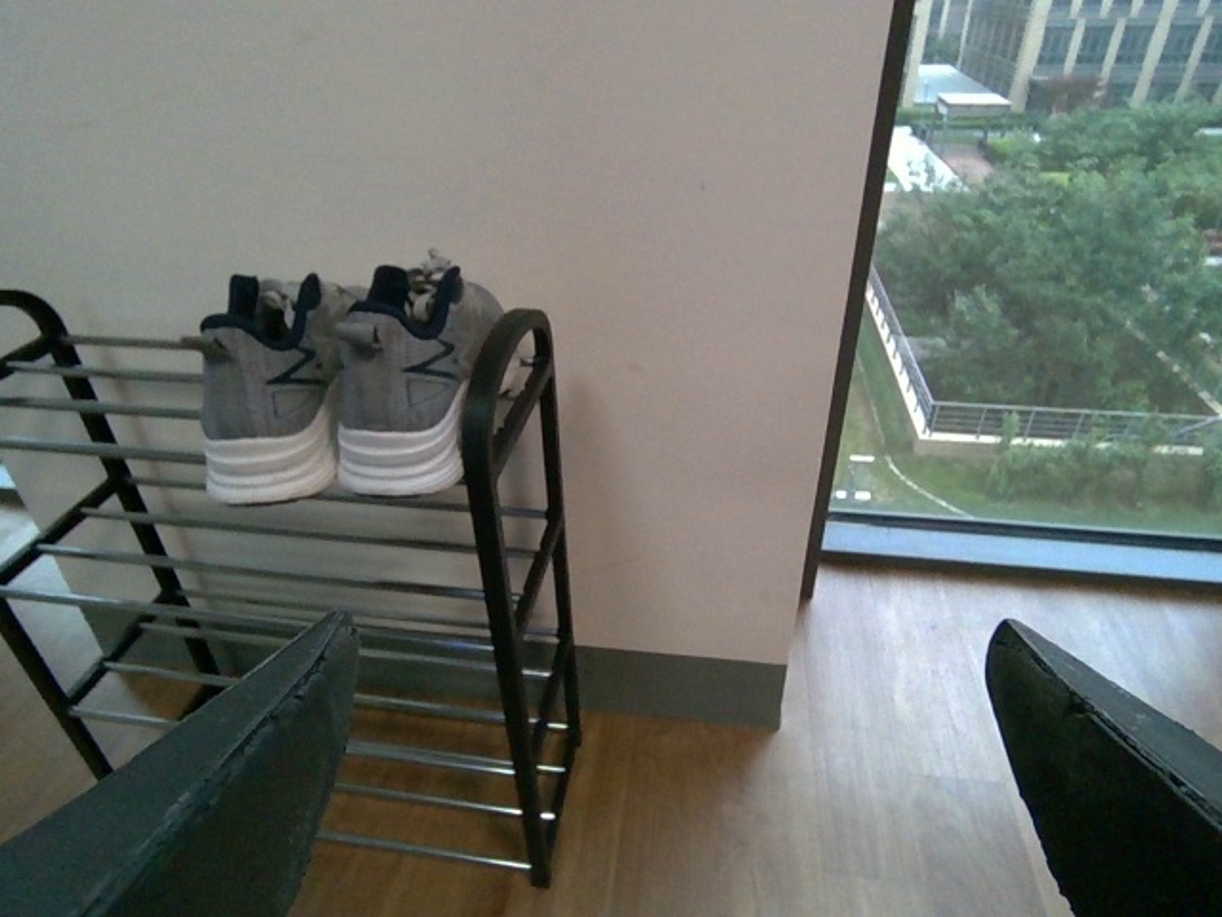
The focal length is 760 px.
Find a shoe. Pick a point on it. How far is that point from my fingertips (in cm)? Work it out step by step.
Where the fingertips would meet: pixel (671, 638), depth ≈ 10.0 cm
Shoe: pixel (413, 339), depth ≈ 44.6 cm
Ahead = object depth − fingertip depth = 44.6 − 10.0 = 34.6 cm
Right of the fingertips ≈ -12.4 cm
Down from the fingertips ≈ -9.8 cm
Straight-line distance = √(ahead² + right² + down²) = √(34.6² + (-12.4)² + (-9.8)²) = 38.0 cm
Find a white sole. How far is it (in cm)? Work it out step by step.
Location: (273, 469)
Edge pixels: (206, 484), (333, 442)
Apparent span = √((333 − 206)² + (484 − 442)²) = 134 px
Real span ≈ 8.2 cm
Depth = focal length × real span / apparent span = 760 × 8.2 / 134 = 46.5 cm
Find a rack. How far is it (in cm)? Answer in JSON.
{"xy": [188, 587], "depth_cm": 82.8}
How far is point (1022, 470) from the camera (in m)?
1.123
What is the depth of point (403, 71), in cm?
52.3
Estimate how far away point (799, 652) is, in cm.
105.7
